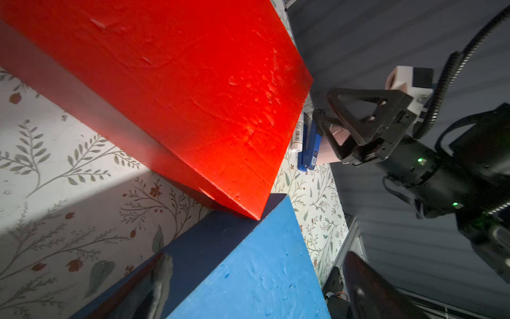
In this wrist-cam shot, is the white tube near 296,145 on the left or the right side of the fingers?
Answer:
Right.
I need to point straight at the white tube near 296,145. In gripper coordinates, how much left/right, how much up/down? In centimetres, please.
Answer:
10 centimetres to the right, 8 centimetres down.
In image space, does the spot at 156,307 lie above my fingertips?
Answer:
No.
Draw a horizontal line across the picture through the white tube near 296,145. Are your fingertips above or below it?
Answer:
Below.
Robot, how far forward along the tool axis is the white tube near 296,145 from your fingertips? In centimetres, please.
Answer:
34 centimetres.
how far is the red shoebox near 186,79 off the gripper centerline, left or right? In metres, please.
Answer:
0.06 metres to the left.
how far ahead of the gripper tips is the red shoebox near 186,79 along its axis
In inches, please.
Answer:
4 inches.
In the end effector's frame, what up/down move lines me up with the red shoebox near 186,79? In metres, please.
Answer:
0.08 metres up.
